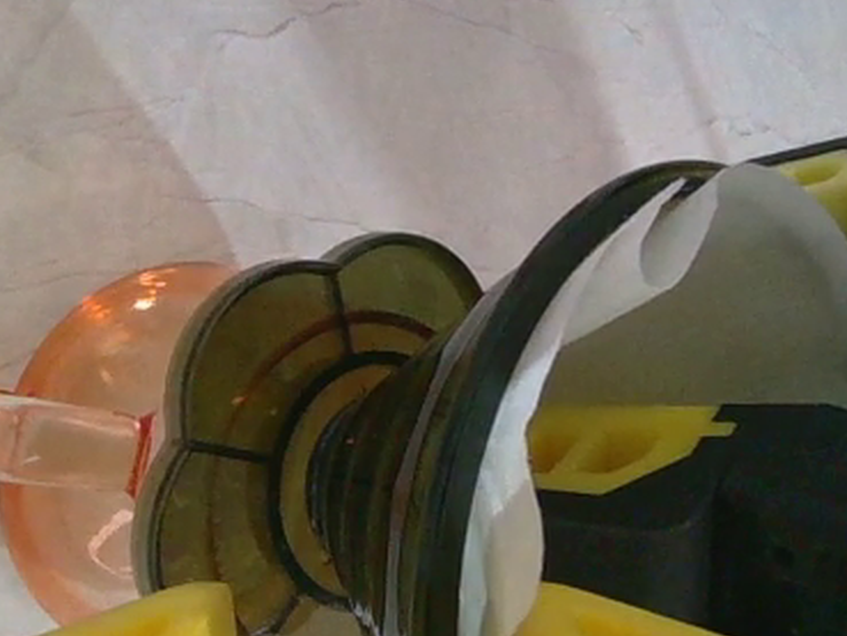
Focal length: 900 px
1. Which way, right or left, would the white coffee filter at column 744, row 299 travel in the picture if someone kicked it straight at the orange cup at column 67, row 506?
left
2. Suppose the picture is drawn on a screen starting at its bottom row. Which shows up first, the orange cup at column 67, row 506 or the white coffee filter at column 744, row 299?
the orange cup
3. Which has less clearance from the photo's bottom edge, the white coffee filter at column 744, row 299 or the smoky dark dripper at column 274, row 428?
the smoky dark dripper
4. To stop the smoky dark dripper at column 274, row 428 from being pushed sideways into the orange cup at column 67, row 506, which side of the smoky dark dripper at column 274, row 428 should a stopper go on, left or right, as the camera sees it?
left
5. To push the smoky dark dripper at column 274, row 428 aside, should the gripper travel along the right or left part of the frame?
left
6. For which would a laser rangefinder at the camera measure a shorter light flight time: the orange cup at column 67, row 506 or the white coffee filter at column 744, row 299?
the white coffee filter
